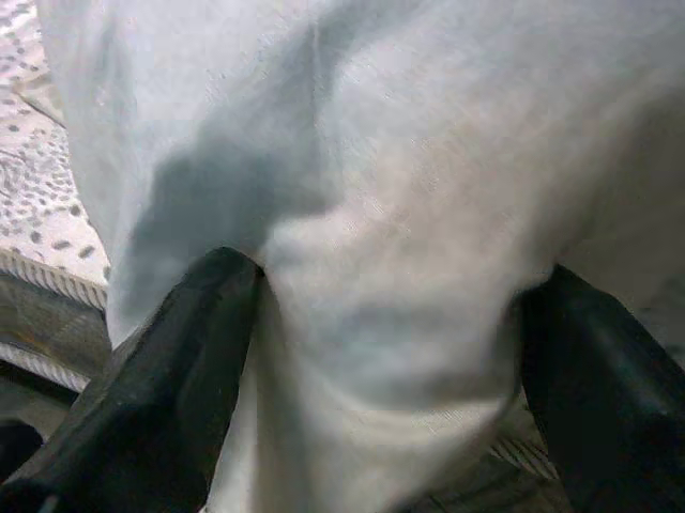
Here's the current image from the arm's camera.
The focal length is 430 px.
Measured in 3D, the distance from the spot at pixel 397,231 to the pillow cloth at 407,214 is 0.3 cm.
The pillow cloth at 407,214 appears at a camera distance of 7.0 cm.
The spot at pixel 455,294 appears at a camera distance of 7.0 cm.
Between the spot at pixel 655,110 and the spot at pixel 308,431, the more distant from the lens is the spot at pixel 308,431.
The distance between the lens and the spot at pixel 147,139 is 9.0 cm.
